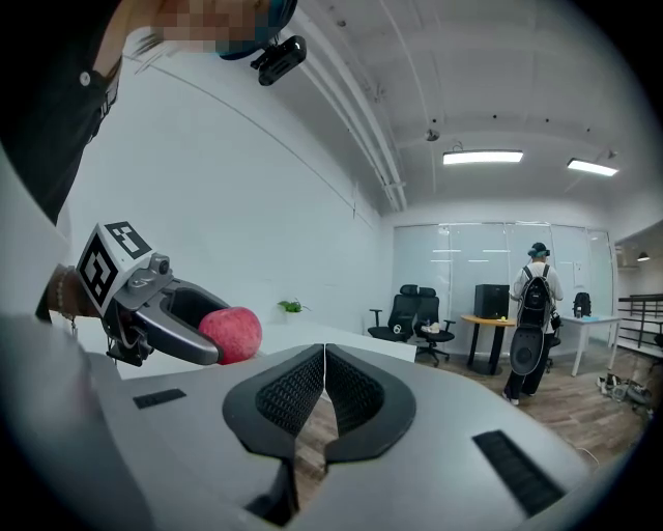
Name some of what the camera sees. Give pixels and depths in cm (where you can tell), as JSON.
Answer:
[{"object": "backpack", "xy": [532, 320]}, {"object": "apple", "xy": [229, 334], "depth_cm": 14.1}]

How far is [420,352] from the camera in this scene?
2.144 metres

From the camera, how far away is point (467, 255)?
228.5 centimetres

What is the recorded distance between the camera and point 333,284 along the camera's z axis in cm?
169.8

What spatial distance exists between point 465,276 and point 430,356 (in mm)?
1509

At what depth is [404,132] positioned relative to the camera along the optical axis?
2.082 meters

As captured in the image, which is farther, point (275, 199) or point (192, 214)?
point (275, 199)

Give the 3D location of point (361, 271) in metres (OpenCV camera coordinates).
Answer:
(0.443, 0.088, 2.311)

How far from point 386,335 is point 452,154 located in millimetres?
2637

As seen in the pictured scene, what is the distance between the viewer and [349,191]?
2.026 meters

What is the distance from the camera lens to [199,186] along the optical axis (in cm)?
63.9

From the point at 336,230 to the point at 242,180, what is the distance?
109.8 centimetres

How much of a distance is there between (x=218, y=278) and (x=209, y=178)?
1.851 ft

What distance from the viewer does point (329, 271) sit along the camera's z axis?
1.645 meters

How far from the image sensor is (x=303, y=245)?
4.327 ft

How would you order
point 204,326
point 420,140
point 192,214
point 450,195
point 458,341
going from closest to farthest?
1. point 204,326
2. point 192,214
3. point 420,140
4. point 458,341
5. point 450,195

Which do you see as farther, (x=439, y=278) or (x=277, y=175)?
(x=439, y=278)

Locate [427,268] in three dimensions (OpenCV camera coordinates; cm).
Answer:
(180.2, 5.1, 267.3)
